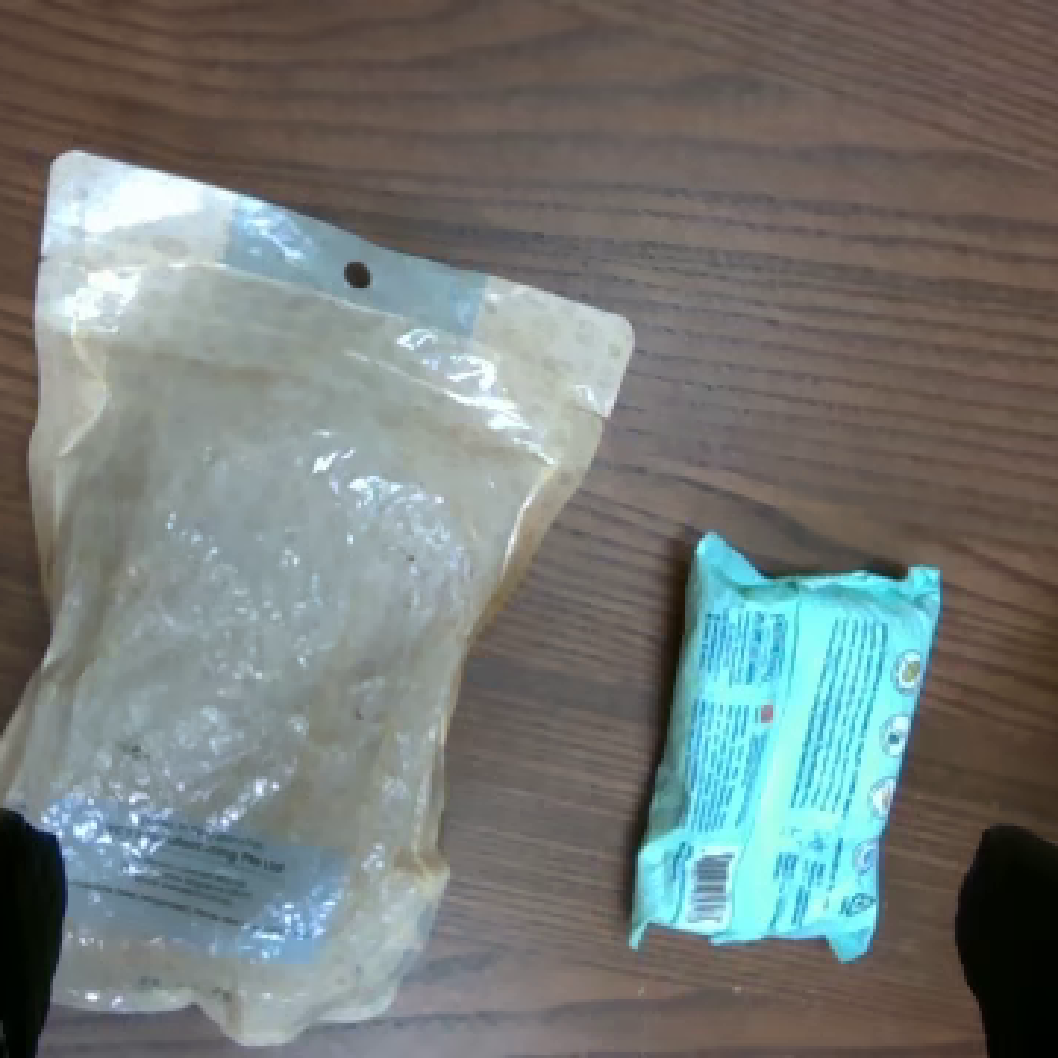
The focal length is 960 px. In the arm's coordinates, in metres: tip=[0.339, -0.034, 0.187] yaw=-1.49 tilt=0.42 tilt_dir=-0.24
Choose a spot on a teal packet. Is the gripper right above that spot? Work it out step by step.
Teal packet: pixel (806, 645)
Where the gripper would land: (408, 624)
Gap right in the image ≈ 0.115 m
Gap up in the image ≈ -0.008 m
Image right, in the arm's axes = (cos(yaw), sin(yaw)) = (cos(-1.49), sin(-1.49)) = (0.081, -0.997)
Image up, in the arm's axes = (-sin(yaw), cos(yaw)) = (0.997, 0.081)
Move = gap right × image right + gap up × image up = 0.115 × (0.081, -0.997) + (-0.008) × (0.997, 0.081) = (0.001, -0.115) m
Target = tip + move = (0.339, -0.034) + (0.001, -0.115) = (0.340, -0.149) m
Length of the move = √(0.001² + (-0.115)²) = 0.115 m
Lined up (within 0.02 m)? 0.115 ≥ 0.02, so no
